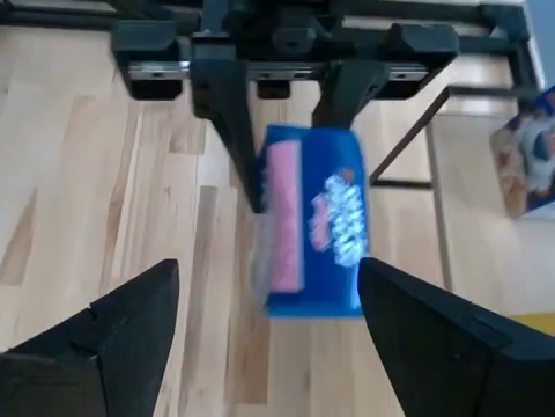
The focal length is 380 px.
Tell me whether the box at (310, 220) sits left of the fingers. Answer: no
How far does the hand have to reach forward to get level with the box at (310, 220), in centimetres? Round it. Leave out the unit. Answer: 4
